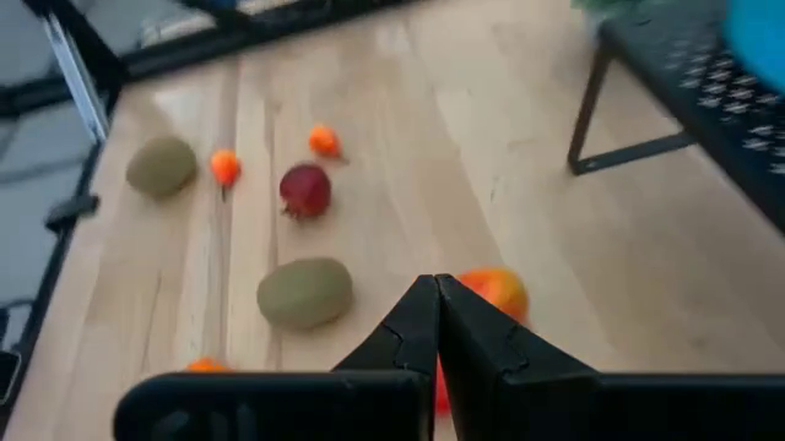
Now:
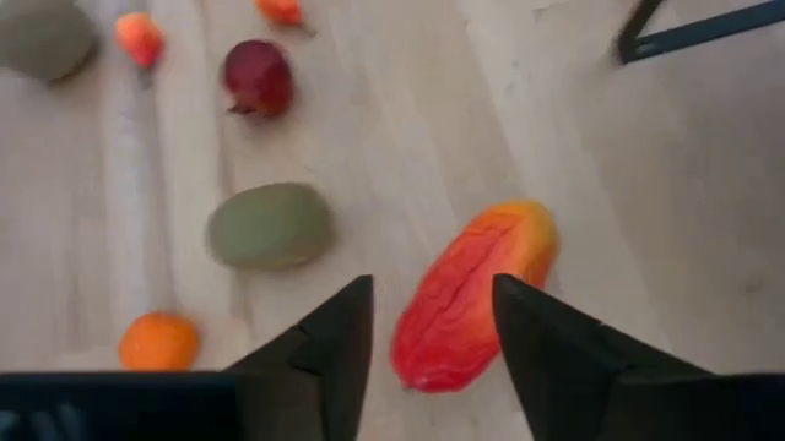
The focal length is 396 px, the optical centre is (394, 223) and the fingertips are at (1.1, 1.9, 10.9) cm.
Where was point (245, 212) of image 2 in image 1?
[287, 275]
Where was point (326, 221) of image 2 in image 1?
[349, 287]
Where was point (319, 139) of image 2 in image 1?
[347, 231]
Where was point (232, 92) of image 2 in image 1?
[285, 199]
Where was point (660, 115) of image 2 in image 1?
[608, 211]
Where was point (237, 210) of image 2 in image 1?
[281, 274]
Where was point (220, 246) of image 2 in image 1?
[265, 302]
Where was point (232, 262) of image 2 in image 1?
[272, 315]
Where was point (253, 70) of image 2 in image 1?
[302, 184]
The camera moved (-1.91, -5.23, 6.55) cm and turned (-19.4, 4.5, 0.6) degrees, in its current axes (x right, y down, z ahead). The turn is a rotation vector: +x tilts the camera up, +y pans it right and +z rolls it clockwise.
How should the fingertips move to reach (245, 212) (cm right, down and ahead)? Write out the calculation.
Match in image 1: (287, 275)
Lens distortion: small
With the camera's turn undone = (287, 275) rotated by (19.4, -4.5, -0.6) degrees = (251, 140)
Parallax in y = 140 - 212 = -72 px
Pixels from centre = 140 - 223 = -83 px
Depth = (focal length * move down - pixels from centre * move ahead) / parallax = (396 * (-5.23) - (-83) * 6.55) / (-72) = (-2071.08 - (-543.65)) / (-72) = -1527.43 / (-72) = 21.2 cm
Right of the camera = (x - centre x) * depth / focal length = (245 - 394) * 21.2 / 396 = -8.0 cm
Down from the camera = (y - centre y) * depth / focal length = (212 - 223) * 21.2 / 396 = -0.6 cm
From the fingertips = (right, down, depth) - fingertips = (-8.0, -0.6, 21.2) - (1.1, 1.9, 10.9) = (-9.1, -2.5, 10.3) cm
Between the fingers? no
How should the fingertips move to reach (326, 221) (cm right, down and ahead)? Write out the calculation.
Match in image 1: (349, 287)
Lens distortion: small
With the camera's turn undone = (349, 287) rotated by (19.4, -4.5, -0.6) degrees = (317, 152)
Parallax in y = 152 - 221 = -69 px
Pixels from centre = 152 - 223 = -71 px
Depth = (focal length * move down - pixels from centre * move ahead) / parallax = (396 * (-5.23) - (-71) * 6.55) / (-69) = (-2071.08 - (-465.05)) / (-69) = -1606.03 / (-69) = 23.3 cm
Right of the camera = (x - centre x) * depth / focal length = (326 - 394) * 23.3 / 396 = -4.0 cm
Down from the camera = (y - centre y) * depth / focal length = (221 - 223) * 23.3 / 396 = -0.1 cm
From the fingertips = (right, down, depth) - fingertips = (-4.0, -0.1, 23.3) - (1.1, 1.9, 10.9) = (-5.1, -2.0, 12.4) cm
Between the fingers? no
